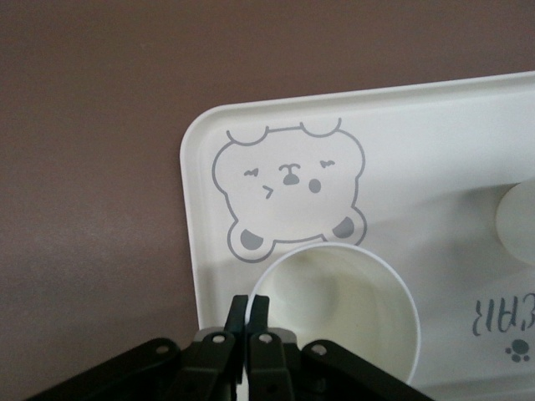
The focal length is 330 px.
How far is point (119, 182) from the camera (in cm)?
21.9
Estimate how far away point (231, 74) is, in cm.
22.4
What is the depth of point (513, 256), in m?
0.220
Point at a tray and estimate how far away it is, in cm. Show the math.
Location: (402, 171)
Endpoints: (189, 236), (496, 236)
Apparent size = 496 − 189 = 307 px
True size ≈ 20.8 cm
Distance = focal length × true size ÷ apparent size = 330 × 20.8 ÷ 307 = 22.4 cm
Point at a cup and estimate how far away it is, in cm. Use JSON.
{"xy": [333, 291], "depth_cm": 21.0}
